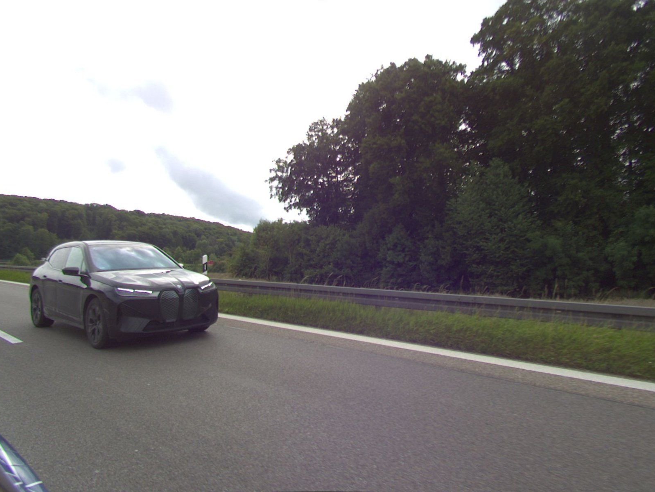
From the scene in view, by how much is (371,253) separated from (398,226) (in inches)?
193

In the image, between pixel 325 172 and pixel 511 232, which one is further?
pixel 325 172

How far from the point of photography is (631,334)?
200 inches

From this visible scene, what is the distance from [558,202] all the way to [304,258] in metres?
30.9

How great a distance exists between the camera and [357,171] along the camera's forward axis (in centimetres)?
6309

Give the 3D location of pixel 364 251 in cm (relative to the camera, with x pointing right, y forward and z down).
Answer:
(475, 5248, 61)

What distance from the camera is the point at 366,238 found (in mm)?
51153

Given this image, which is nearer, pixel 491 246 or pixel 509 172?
pixel 491 246

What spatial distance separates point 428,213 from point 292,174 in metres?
27.5

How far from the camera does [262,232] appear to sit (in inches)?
2456

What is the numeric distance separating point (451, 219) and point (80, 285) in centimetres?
4146

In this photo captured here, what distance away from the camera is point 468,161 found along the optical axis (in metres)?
49.2

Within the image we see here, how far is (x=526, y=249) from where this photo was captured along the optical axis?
40705 mm

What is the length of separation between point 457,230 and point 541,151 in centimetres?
1107

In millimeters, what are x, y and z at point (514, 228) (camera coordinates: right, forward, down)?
(19033, 41711, -1731)

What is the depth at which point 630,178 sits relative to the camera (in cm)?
3897

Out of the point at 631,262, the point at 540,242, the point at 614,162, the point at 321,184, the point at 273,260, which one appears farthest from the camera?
the point at 321,184

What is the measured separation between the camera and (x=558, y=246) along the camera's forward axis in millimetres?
35400

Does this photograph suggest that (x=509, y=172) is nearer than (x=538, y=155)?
No

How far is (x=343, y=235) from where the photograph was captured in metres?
55.0

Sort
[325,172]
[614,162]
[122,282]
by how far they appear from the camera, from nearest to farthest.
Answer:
[122,282] < [614,162] < [325,172]

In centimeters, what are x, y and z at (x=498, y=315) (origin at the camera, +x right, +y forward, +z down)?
(263, 632, 104)

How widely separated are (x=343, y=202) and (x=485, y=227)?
2957 cm
